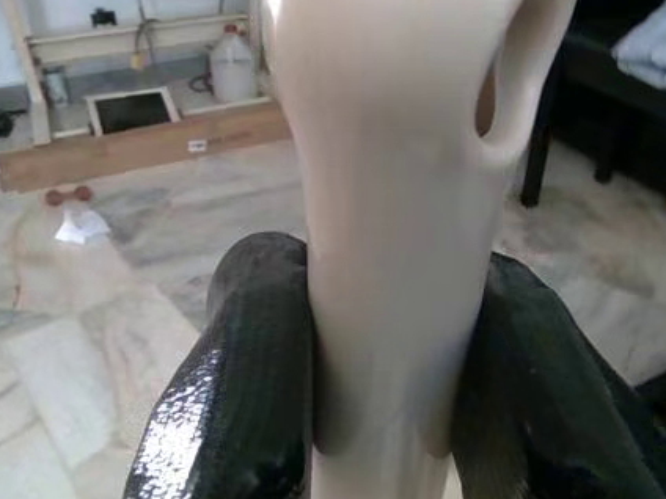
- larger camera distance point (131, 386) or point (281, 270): point (131, 386)
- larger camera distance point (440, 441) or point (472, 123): point (440, 441)
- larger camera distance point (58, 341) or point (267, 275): point (58, 341)
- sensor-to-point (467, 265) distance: 0.069 m
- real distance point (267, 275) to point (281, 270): 0.002 m
